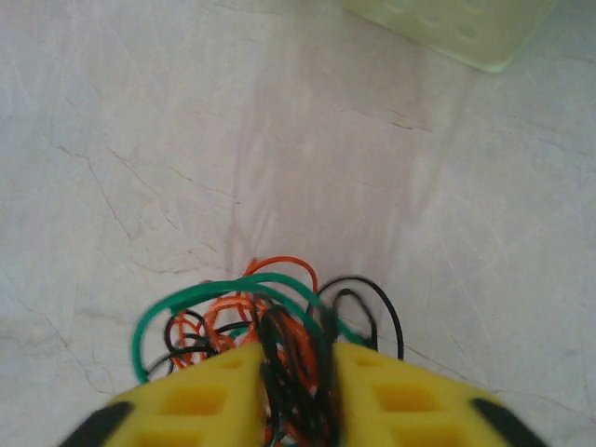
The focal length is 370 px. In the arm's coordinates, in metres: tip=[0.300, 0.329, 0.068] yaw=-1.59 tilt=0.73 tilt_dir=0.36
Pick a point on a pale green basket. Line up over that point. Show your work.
Pale green basket: at (482, 33)
Spot straight below the gripper: (299, 362)
Gap right in the picture: about 0.056 m
Gap up in the picture: about 0.099 m
Picture right, in the arm's axes = (cos(yaw), sin(yaw)) = (cos(-1.59), sin(-1.59)) = (-0.019, -1.000)
Picture up, in the arm's axes = (-sin(yaw), cos(yaw)) = (1.000, -0.019)
Move = gap right * picture right + gap up * picture up = 0.056 * (-0.019, -1.000) + 0.099 * (1.000, -0.019) = (0.098, -0.058) m
Goal = tip + move = (0.300, 0.329) + (0.098, -0.058) = (0.398, 0.271) m
Distance to move = sqrt(0.098^2 + (-0.058)^2) = 0.114 m
Lined up before moving (within 0.02 m)? 0.114 >= 0.02, so no
